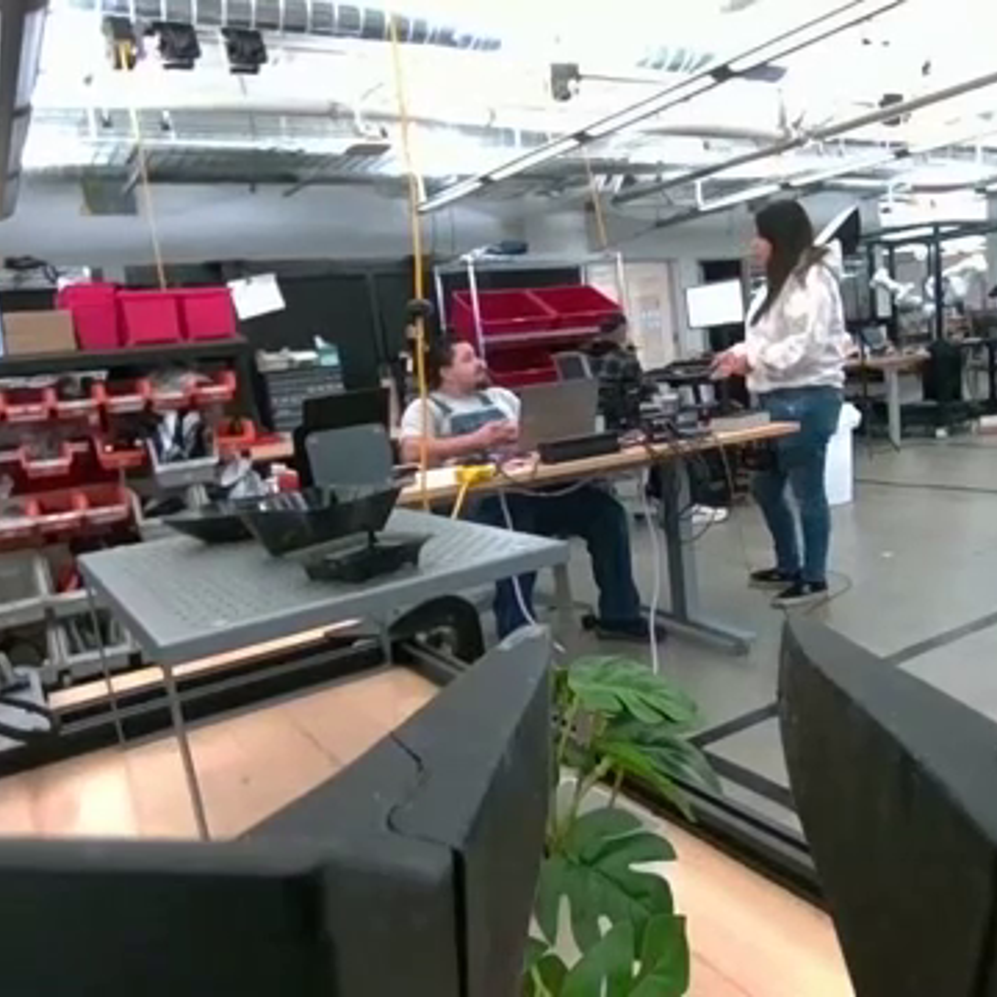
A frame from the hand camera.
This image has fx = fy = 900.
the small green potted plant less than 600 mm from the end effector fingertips Yes.
